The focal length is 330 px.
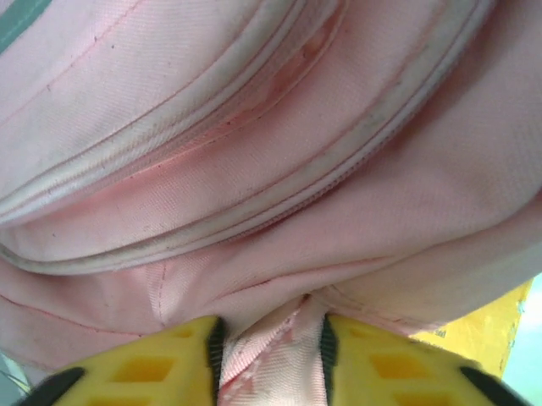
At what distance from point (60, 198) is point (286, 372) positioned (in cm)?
8.8

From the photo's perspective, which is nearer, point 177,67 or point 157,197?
point 177,67

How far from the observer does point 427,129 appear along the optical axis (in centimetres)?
8.4

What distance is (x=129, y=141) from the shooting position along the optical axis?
0.289 ft

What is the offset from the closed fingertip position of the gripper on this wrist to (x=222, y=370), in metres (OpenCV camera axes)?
(-0.014, 0.010, -0.001)

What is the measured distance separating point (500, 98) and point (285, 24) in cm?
5.1

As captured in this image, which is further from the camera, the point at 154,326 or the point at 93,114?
the point at 154,326

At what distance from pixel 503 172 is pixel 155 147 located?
8.5 centimetres

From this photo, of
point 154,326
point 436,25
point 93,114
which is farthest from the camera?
point 154,326

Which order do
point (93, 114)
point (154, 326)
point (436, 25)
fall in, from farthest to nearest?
1. point (154, 326)
2. point (93, 114)
3. point (436, 25)

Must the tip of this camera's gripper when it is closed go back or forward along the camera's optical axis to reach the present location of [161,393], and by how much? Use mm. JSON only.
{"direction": "back", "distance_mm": 37}

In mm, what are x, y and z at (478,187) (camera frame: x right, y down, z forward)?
(48, -4, 77)

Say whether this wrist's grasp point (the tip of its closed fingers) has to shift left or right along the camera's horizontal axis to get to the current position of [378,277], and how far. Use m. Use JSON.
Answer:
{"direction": "right", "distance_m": 0.029}

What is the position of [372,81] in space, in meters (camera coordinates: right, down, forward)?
(0.024, -0.029, 0.078)

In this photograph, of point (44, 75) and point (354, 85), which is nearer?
point (354, 85)

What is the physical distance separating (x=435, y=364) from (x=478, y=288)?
0.119ft

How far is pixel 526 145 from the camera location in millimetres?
72

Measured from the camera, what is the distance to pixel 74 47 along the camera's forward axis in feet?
0.308

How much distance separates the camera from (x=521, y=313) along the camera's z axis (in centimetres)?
11.3

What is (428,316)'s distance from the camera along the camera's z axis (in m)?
0.096

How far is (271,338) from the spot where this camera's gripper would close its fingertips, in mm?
2

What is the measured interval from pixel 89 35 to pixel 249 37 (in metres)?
0.050

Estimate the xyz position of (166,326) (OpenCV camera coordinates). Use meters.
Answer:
(-0.037, 0.043, 0.118)

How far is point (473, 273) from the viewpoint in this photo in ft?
0.288

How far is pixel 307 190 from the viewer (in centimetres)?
8.8

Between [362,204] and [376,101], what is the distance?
0.083 feet

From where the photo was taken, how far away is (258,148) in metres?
0.090
